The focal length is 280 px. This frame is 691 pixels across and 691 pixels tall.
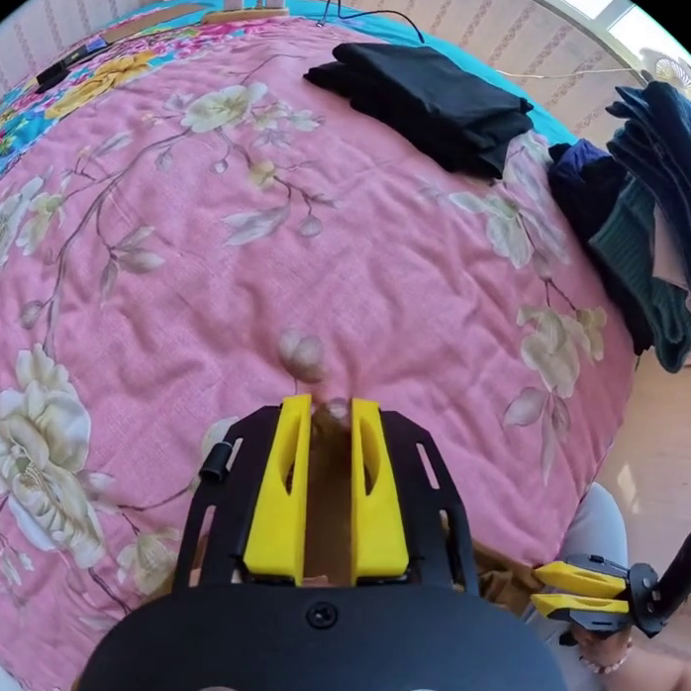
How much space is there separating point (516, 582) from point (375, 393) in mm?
226

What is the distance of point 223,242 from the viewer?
0.643 feet

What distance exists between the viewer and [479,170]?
10.56 inches

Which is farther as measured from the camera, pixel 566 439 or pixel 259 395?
pixel 566 439

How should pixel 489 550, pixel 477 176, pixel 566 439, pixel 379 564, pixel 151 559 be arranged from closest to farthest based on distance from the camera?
pixel 379 564 < pixel 151 559 < pixel 489 550 < pixel 566 439 < pixel 477 176

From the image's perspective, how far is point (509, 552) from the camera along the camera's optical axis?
17.1cm

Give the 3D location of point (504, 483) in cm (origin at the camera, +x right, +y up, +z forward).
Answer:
(13.3, -10.7, 18.8)

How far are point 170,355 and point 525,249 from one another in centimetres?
33.8

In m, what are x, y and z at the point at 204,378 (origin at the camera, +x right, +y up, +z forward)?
(-0.093, -0.019, 0.170)

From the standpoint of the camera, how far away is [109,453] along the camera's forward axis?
5.57 inches

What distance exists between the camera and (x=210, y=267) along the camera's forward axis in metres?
0.19

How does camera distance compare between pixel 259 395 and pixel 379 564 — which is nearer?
pixel 379 564

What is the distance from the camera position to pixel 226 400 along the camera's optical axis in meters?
0.17

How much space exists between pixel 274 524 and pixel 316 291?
16.1cm

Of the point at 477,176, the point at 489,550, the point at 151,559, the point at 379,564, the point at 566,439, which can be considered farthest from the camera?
the point at 477,176

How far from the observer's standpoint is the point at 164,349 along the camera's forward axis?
0.17 metres

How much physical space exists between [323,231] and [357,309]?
7.1cm

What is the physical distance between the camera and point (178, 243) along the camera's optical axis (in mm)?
188

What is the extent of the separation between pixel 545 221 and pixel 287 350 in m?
0.34

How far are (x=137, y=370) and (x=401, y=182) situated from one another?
0.28 meters

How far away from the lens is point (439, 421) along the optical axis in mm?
190

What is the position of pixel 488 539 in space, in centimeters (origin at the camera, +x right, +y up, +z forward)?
(11.9, -14.9, 17.1)

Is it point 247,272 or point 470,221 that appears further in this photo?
point 470,221
